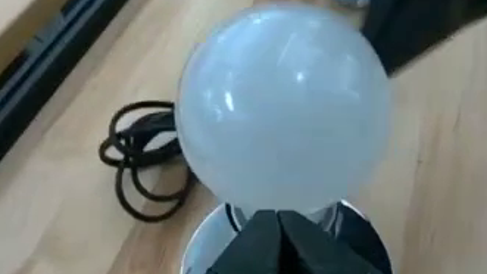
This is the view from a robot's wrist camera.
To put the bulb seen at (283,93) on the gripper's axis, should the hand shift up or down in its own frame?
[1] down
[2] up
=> [2]
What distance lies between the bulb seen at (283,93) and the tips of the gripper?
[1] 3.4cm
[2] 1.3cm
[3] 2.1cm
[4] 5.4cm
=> [1]
